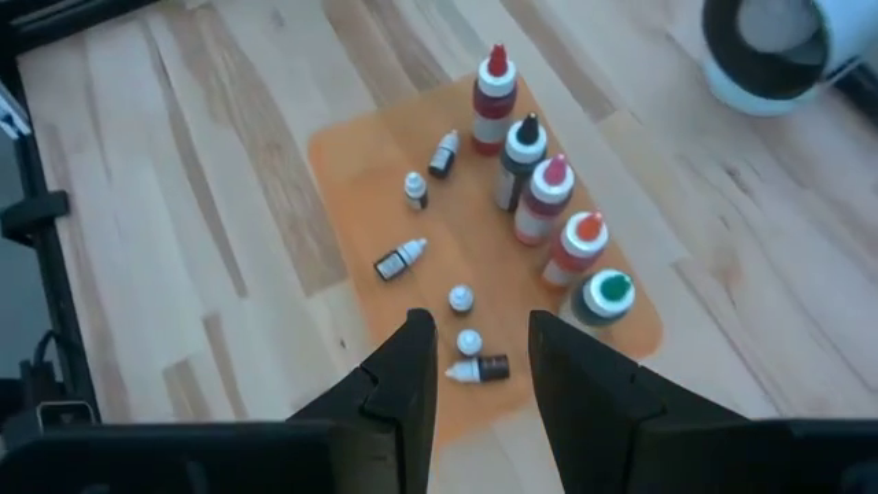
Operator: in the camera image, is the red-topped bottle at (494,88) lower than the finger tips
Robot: no
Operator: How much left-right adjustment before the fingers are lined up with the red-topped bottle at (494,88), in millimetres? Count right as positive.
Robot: +29
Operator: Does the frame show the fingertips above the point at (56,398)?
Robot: yes
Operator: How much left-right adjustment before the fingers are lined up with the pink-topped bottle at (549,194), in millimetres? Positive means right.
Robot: +61
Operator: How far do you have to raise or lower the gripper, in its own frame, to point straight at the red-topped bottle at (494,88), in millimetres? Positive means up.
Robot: +52
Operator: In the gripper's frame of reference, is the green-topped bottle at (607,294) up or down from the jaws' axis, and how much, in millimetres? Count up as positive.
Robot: -67
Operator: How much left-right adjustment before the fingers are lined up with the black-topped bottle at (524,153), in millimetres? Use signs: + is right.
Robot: +47
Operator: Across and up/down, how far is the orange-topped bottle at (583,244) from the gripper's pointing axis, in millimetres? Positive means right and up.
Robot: [+80, -41]
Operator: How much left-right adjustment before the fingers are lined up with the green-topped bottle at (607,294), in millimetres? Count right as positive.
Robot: +92
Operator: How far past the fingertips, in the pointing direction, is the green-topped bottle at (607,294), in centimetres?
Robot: 15
